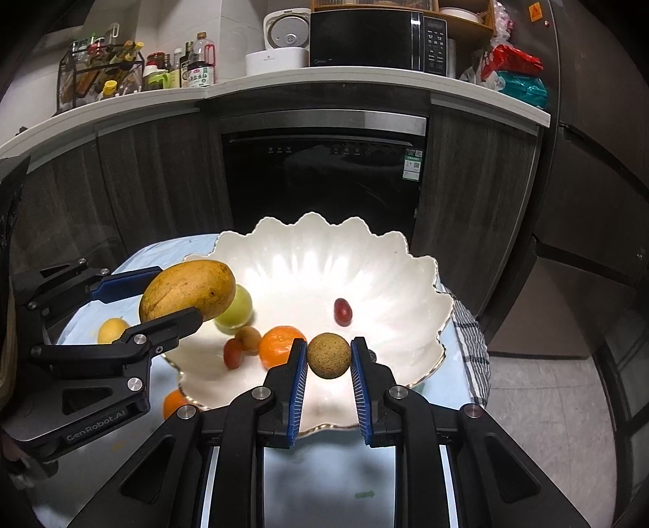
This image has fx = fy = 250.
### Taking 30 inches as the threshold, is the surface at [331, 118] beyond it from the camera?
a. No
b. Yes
a

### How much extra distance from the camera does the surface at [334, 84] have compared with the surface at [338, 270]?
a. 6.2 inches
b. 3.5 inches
a

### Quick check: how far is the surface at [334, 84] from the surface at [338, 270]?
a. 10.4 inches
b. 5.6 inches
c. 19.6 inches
c

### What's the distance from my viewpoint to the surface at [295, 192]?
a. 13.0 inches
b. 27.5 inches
b

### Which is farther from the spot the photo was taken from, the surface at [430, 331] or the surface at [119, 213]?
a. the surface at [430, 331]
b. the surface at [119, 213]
b

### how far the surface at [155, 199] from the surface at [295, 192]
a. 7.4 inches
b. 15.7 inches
b

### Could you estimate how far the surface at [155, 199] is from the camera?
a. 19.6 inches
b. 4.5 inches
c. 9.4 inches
a

